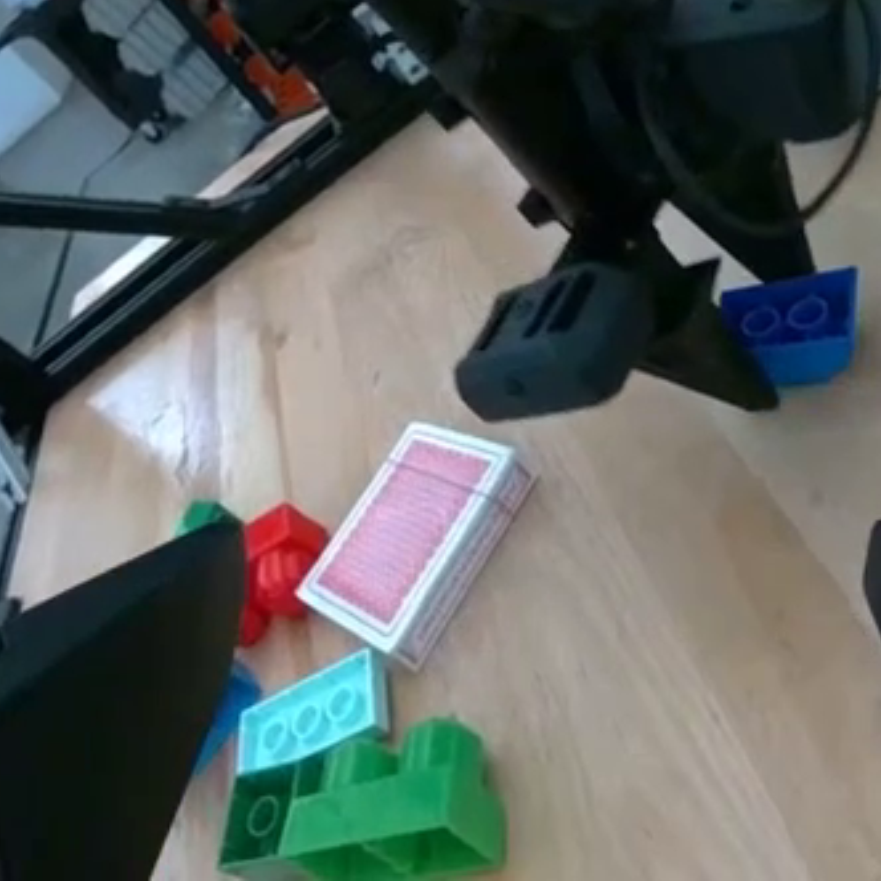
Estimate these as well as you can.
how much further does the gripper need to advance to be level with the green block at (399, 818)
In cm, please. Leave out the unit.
9.4
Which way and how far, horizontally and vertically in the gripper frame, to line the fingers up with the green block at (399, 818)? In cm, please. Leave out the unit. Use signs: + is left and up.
3.1, -14.2
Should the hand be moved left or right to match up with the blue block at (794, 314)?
right
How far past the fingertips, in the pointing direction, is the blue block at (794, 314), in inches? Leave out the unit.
7.4
